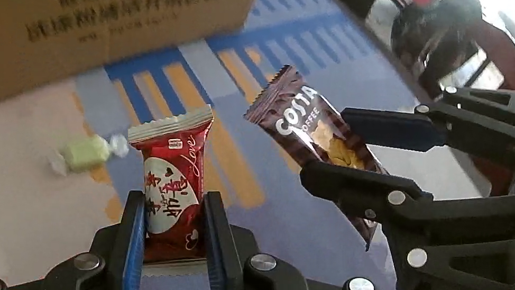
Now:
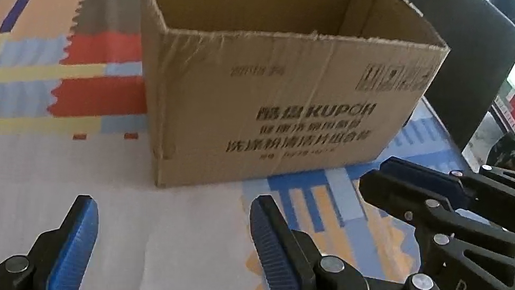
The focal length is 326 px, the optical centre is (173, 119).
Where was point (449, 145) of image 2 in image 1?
[338, 8]
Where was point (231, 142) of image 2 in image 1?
[30, 26]
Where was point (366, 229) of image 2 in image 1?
[244, 103]
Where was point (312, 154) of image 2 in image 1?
[149, 25]
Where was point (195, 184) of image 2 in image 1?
[20, 94]
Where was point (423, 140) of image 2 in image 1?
[304, 4]
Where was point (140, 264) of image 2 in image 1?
out of view
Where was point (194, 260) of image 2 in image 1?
[28, 182]
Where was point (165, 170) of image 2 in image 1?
out of view
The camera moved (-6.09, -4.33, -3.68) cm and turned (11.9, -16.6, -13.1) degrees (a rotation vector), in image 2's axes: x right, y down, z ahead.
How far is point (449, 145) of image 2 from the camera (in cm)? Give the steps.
Same point in image 1: (338, 8)
Lens distortion: too large to triangulate
Depth by eye ≈ 31.1 cm
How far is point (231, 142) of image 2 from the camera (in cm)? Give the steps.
Same point in image 1: (30, 26)
Lens distortion: too large to triangulate
Depth by eye ≈ 22.9 cm
